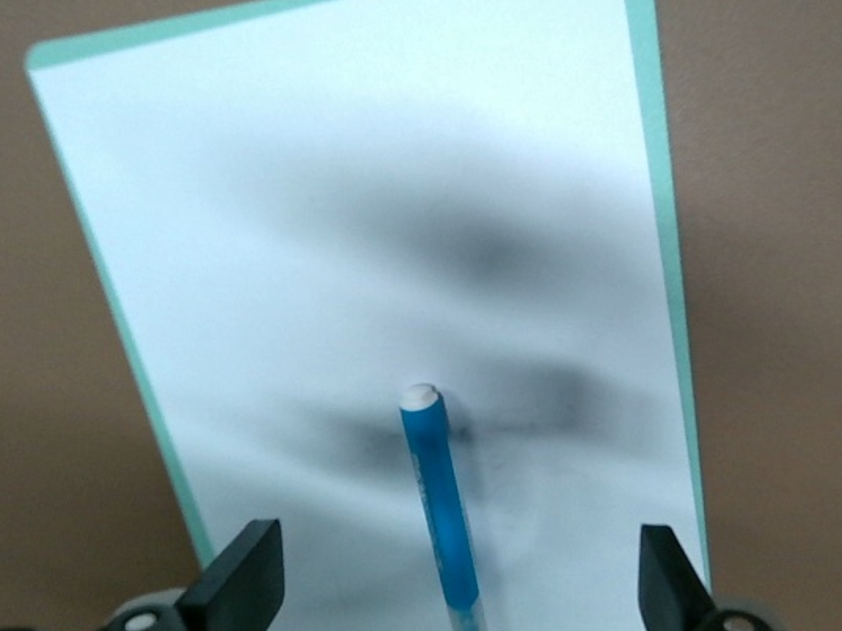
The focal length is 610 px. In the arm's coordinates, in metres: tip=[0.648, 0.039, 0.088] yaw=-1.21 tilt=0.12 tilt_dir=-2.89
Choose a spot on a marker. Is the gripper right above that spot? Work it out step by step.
Marker: at (424, 410)
Where the gripper would land: (480, 414)
Gap right in the image: about -0.021 m
Gap up in the image: about 0.007 m
Image right, in the arm's axes = (cos(yaw), sin(yaw)) = (cos(-1.21), sin(-1.21)) = (0.353, -0.936)
Image up, in the arm's axes = (-sin(yaw), cos(yaw)) = (0.936, 0.353)
Move = gap right * image right + gap up * image up = -0.021 * (0.353, -0.936) + 0.007 * (0.936, 0.353) = (-0.001, 0.022) m
Goal = tip + move = (0.648, 0.039) + (-0.001, 0.022) = (0.647, 0.061) m
Distance to move = sqrt((-0.001)^2 + 0.022^2) = 0.022 m
Lined up (within 0.02 m)? 0.022 >= 0.02, so no
